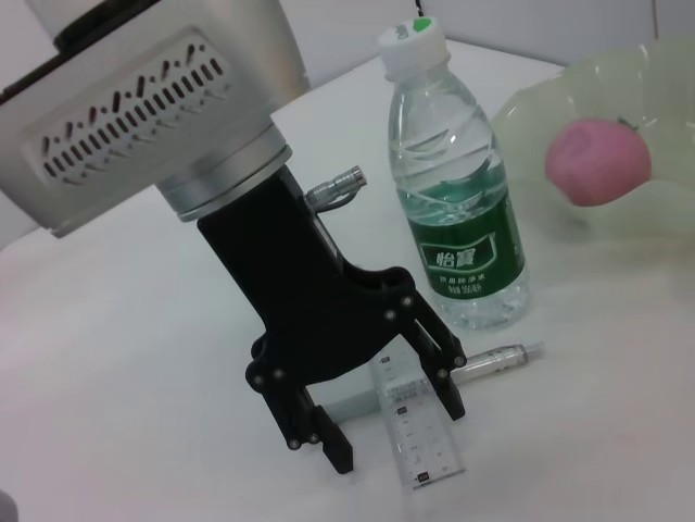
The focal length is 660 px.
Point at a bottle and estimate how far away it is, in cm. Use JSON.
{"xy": [447, 168], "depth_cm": 33.6}
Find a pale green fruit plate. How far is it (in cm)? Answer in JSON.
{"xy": [643, 86], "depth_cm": 50.6}
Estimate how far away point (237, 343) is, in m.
0.468
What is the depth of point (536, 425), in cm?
33.1
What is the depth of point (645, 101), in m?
0.507
